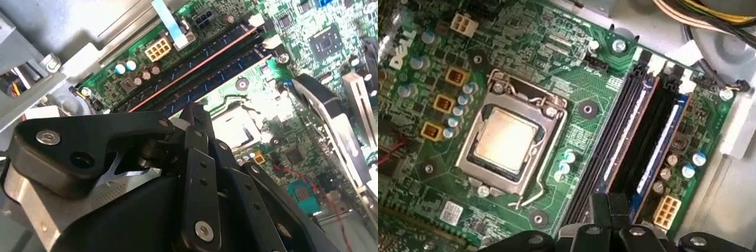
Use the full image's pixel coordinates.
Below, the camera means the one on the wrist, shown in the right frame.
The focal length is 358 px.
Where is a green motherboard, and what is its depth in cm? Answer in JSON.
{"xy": [426, 40], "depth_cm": 21.4}
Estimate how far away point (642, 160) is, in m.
0.202
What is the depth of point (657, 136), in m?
0.203
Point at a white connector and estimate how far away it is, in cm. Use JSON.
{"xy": [668, 211], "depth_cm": 21.0}
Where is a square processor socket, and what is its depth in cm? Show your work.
Location: (507, 139)
Edge pixels: (493, 188), (533, 85)
Apparent size = √((533 − 493)² + (188 − 85)²) = 110 px
True size ≈ 6.8 cm
Distance = focal length × true size / apparent size = 358 × 6.8 / 110 = 22.1 cm
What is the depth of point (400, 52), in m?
0.223
